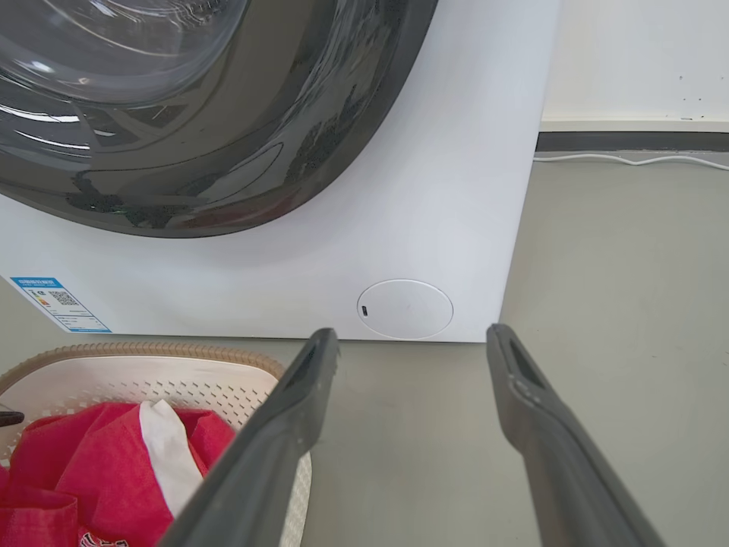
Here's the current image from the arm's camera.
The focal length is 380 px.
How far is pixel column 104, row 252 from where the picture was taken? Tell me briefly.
The depth is 40.7 centimetres.
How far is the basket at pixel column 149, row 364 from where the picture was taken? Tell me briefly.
The depth is 36.9 centimetres.
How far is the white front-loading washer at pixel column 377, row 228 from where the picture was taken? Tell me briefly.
The depth is 32.5 centimetres.
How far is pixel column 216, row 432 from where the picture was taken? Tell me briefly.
The depth is 36.7 centimetres.
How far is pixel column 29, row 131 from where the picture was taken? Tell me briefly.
The depth is 28.4 centimetres.
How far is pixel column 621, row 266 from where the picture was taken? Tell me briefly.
The depth is 49.8 centimetres.
